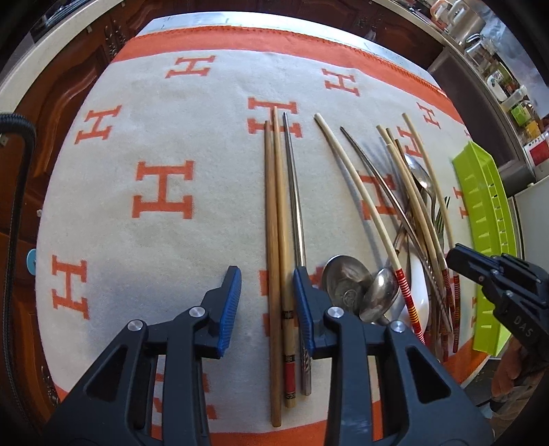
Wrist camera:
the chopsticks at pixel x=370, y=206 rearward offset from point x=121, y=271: 3.6 centimetres
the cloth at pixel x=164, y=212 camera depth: 13.3 centimetres
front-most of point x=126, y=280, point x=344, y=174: point x=126, y=280
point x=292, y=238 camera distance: 14.3 centimetres
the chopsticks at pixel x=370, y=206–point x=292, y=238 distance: 6.9 centimetres
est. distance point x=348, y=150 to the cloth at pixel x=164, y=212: 16.1 centimetres
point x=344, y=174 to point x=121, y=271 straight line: 18.7 centimetres
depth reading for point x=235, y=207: 14.3 centimetres
